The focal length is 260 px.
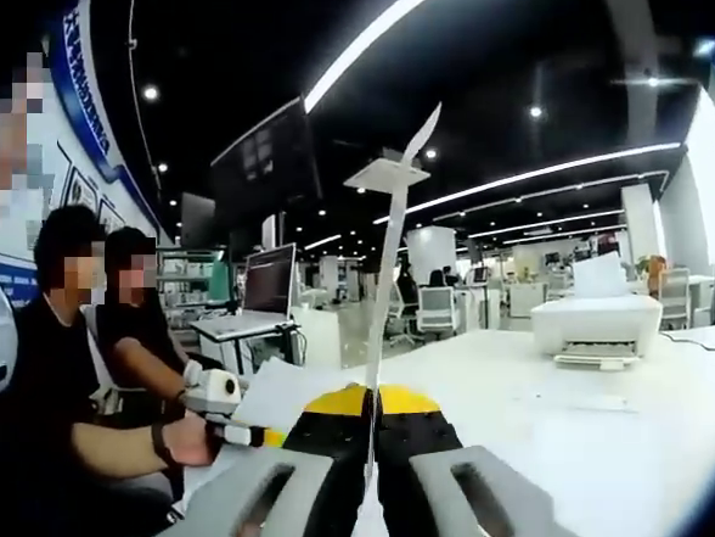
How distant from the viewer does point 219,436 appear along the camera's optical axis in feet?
0.784

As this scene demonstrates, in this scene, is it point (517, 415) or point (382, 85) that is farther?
point (382, 85)

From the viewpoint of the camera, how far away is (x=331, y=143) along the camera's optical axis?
302.9cm

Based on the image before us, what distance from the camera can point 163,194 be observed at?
11.689 feet

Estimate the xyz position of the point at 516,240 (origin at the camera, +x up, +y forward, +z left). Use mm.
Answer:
(646, 5011, -3586)

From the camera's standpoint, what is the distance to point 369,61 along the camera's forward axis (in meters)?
1.735

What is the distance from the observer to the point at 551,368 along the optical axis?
1.572ft

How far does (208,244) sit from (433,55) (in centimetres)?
235.1

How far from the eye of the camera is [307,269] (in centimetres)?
542.3

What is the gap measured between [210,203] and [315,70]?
4.866ft

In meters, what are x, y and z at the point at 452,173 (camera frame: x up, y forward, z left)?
(1.549, 3.767, -1.534)

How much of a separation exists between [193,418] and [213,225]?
154.6cm

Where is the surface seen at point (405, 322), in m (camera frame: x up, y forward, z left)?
(-0.821, 3.832, -0.731)

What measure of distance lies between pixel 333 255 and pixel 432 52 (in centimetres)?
426.8

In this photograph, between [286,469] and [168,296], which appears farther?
[168,296]

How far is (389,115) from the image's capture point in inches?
98.61

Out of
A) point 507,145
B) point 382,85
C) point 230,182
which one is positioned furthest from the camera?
point 507,145

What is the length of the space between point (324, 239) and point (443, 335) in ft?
10.218

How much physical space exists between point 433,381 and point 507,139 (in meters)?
3.412

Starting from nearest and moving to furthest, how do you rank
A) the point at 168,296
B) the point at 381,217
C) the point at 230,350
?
the point at 230,350 → the point at 168,296 → the point at 381,217

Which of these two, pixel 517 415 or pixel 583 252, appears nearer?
pixel 517 415

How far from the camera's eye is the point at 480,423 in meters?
0.343

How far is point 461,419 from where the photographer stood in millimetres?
370
